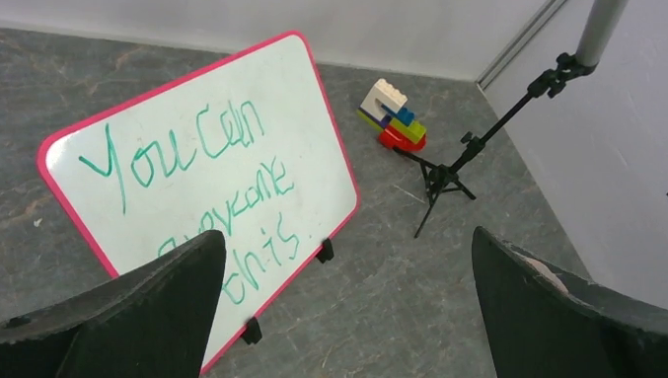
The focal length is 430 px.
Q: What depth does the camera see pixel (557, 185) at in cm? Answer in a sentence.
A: Pixel (557, 185) is at a depth of 93.2 centimetres.
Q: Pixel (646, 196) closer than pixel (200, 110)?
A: no
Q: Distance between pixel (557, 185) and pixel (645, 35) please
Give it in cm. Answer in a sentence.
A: The real-world distance between pixel (557, 185) and pixel (645, 35) is approximately 33.7 centimetres.
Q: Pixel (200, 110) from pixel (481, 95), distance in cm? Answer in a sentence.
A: The actual distance between pixel (200, 110) and pixel (481, 95) is close to 80.6 centimetres.
